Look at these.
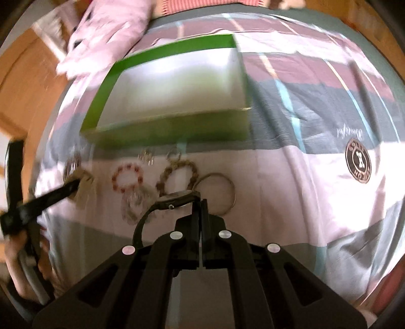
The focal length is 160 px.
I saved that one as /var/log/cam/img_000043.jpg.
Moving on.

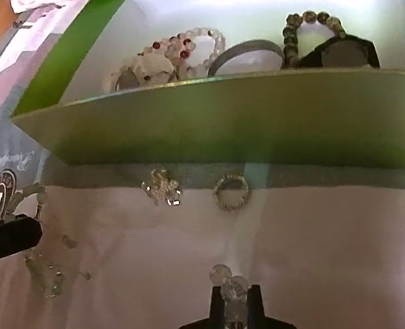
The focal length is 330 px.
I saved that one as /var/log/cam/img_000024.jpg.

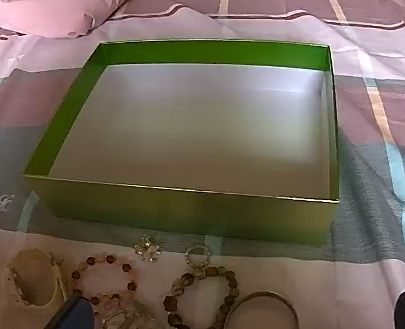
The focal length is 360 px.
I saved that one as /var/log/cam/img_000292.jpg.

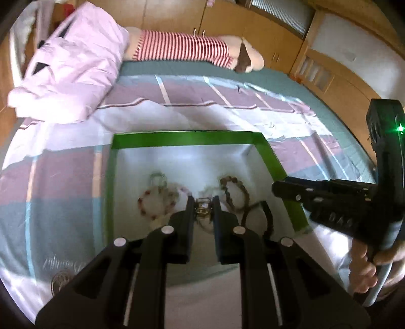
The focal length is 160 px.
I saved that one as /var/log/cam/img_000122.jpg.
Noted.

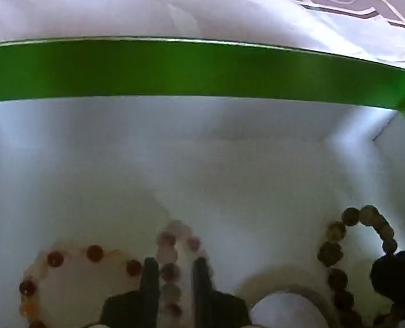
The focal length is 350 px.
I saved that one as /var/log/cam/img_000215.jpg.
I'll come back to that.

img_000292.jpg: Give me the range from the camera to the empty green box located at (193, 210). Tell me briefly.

Maybe 28.6 cm.

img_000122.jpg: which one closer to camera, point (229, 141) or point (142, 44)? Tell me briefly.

point (229, 141)

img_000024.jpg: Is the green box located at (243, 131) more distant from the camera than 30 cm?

No.

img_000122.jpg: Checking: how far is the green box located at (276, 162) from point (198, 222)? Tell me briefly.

Around 17.1 cm.

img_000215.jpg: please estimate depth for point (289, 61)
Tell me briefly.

Approximately 16.2 cm.

